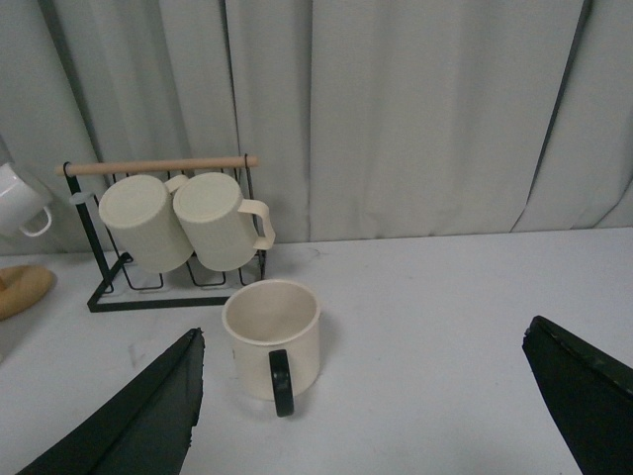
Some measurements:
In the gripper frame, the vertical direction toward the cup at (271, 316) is down.
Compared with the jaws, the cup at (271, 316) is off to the left.
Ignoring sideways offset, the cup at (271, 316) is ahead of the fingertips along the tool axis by 0.26 m.
